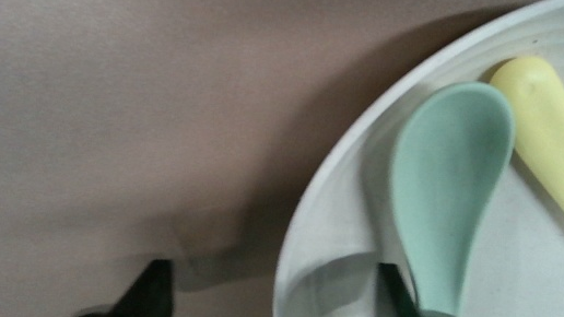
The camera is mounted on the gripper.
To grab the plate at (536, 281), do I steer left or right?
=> right
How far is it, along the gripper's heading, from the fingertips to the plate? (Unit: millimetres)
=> 6
